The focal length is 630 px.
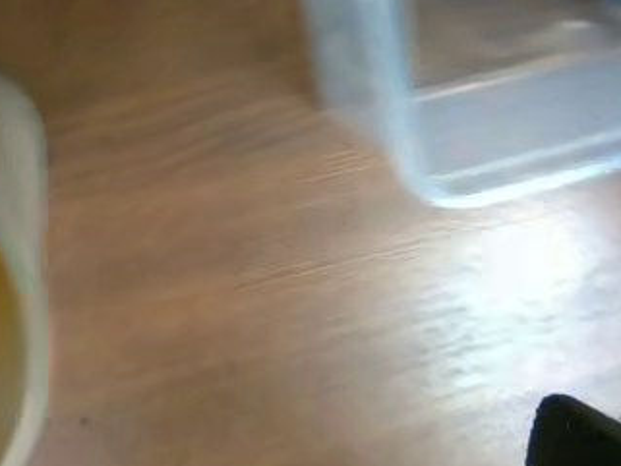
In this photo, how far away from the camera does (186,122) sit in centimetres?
26.0

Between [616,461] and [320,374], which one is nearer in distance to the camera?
[616,461]

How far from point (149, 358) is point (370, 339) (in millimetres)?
111

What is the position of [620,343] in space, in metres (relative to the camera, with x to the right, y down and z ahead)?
(0.175, 0.063, 0.383)

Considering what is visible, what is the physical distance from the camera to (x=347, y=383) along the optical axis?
0.33 meters

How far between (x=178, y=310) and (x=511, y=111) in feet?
0.60

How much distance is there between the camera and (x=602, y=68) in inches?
12.49

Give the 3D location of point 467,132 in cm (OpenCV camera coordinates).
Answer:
(7.3, -4.8, 30.5)

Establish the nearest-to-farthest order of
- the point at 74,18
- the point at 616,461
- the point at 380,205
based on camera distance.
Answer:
the point at 616,461 → the point at 74,18 → the point at 380,205

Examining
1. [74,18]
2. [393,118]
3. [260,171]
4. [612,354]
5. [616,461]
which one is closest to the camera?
[616,461]

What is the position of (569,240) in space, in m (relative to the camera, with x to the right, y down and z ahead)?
(0.134, 0.004, 0.347)

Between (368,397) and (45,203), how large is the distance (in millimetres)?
192

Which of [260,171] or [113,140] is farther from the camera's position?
[260,171]

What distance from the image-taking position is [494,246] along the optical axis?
33.3cm

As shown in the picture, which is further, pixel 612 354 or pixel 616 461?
pixel 612 354

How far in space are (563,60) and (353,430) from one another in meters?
0.21

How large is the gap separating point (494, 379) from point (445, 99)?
0.529 ft

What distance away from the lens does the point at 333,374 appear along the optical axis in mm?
326

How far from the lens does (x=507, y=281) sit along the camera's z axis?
13.48 inches

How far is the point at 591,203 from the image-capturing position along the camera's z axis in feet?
1.13

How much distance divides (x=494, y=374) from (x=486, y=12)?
19.2cm

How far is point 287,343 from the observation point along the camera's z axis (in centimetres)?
31.1

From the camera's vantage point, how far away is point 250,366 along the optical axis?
0.31m
